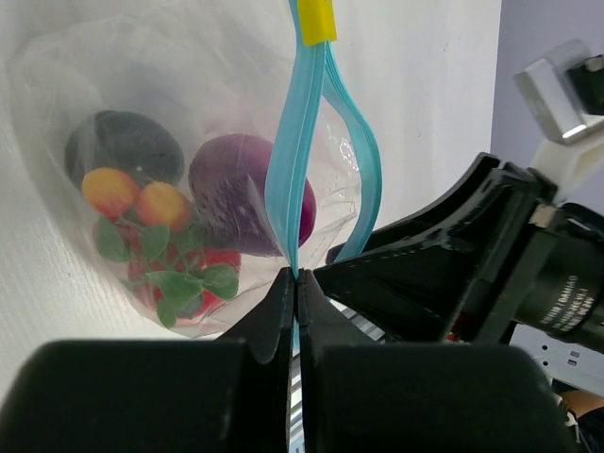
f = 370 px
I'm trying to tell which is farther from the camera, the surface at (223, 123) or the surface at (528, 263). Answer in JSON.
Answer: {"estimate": "surface at (223, 123)"}
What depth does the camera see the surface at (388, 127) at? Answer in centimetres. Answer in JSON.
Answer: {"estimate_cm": 44.5}
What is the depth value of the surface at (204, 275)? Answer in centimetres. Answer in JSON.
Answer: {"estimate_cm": 24.3}
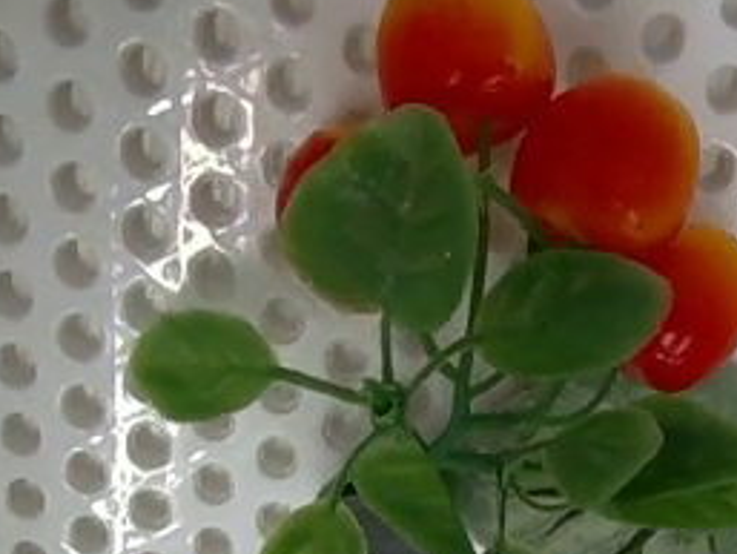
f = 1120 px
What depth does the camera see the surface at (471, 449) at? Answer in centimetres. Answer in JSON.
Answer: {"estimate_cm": 15.7}
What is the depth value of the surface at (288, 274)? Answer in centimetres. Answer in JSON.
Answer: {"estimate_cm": 18.0}
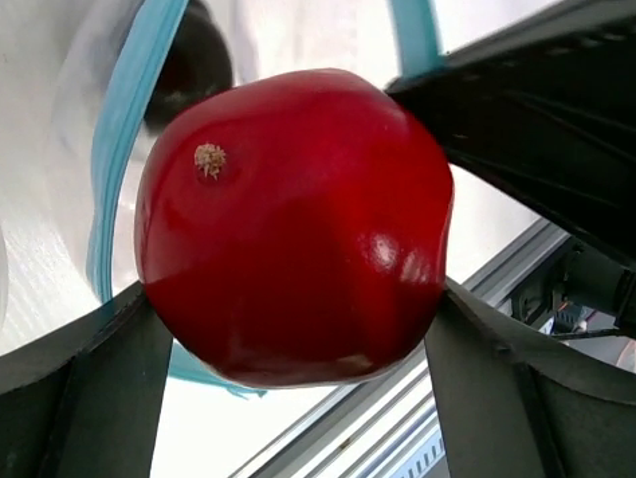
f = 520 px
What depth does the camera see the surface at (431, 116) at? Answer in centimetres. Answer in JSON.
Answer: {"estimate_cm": 13.6}
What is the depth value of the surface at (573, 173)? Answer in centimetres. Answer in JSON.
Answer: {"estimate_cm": 12.8}
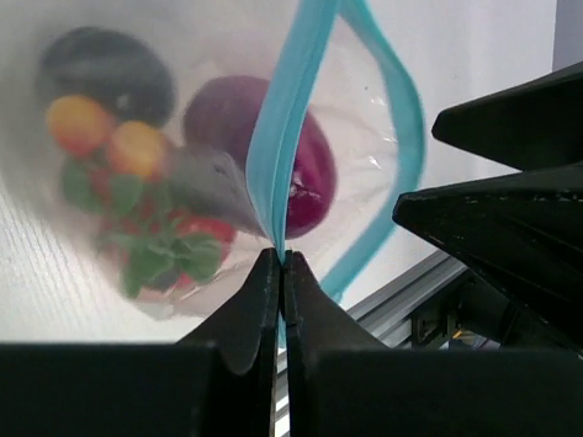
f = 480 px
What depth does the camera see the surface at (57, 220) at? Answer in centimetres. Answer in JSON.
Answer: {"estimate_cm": 26.6}
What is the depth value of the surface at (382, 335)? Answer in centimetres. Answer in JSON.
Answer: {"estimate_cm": 50.8}
